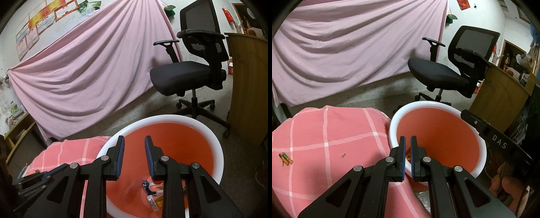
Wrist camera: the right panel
| camera range to pixel x=433, y=87 | 0.52 m |
| lens-to-black office chair at x=442, y=74 distance | 0.54 m |
| the pink sheet at x=347, y=47 to pixel x=472, y=85 dist | 0.93 m |
| dist pixel x=404, y=119 to the black office chair at x=442, y=74 | 0.41 m |
| nearer to lens (the pink sheet at x=347, y=47 / pixel x=338, y=128) | pixel x=338, y=128 |
| depth offset pixel x=338, y=109 relative to pixel x=349, y=165 | 0.08 m |
| the small scrap at x=343, y=156 to pixel x=364, y=148 dist | 0.04 m |
| camera-to-small scrap at x=343, y=156 distance | 0.14 m |
